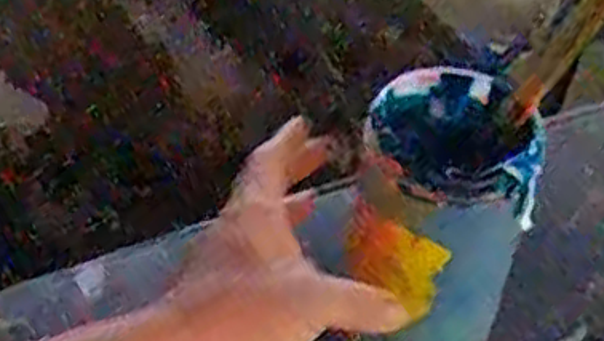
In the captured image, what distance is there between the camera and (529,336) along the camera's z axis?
625mm

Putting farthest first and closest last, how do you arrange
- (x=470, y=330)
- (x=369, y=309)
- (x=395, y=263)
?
(x=470, y=330), (x=395, y=263), (x=369, y=309)

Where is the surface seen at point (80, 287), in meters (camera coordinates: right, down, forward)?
(-0.150, 0.079, 0.650)

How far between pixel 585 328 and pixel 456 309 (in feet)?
0.34

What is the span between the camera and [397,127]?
558 millimetres

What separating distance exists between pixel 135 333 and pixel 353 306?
0.365ft

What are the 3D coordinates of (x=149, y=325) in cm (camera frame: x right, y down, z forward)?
(-7.1, 7.2, 44.7)

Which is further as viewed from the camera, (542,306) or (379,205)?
(542,306)

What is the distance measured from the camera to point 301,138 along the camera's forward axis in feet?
1.89

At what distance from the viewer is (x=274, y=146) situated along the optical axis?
55.5 cm

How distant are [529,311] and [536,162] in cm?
16.6

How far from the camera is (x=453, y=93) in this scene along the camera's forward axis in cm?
56.4

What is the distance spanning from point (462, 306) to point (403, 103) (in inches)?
5.31

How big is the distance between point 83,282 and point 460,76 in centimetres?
28.6

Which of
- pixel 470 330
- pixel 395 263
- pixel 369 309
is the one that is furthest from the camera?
pixel 470 330

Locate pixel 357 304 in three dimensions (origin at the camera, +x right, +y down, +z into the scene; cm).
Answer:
(2.8, 6.7, 48.6)

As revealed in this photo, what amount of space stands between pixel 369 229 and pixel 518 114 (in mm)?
101

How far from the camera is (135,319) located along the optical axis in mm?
453

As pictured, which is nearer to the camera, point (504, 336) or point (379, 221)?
point (379, 221)

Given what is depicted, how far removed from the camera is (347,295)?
1.583 ft

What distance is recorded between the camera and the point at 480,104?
0.56 metres

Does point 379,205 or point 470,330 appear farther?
point 470,330

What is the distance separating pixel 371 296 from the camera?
49.1 centimetres
